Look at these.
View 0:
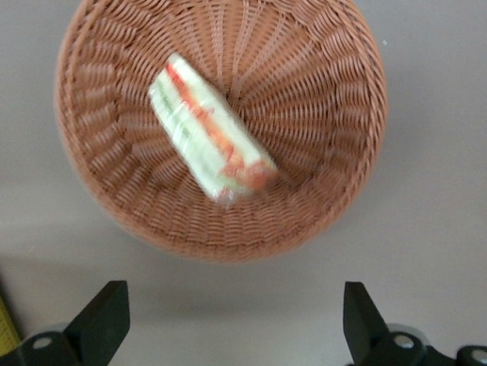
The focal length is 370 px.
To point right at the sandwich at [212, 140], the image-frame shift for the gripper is up.
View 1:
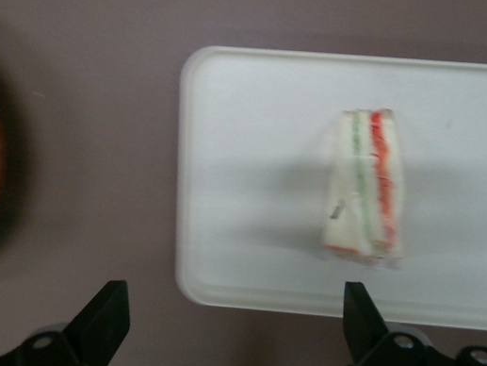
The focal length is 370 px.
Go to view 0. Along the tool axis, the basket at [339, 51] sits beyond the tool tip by 18.6 cm.
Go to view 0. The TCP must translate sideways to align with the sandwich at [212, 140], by 2.8 cm to the left.
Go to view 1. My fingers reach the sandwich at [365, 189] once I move 10.7 cm to the right, 0.3 cm up and 18.5 cm forward.
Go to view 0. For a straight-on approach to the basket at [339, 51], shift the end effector 7.9 cm to the right and 12.8 cm up.
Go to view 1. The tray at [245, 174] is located 20.9 cm from the end effector's fingertips.
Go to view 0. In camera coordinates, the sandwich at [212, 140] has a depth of 27.6 cm.
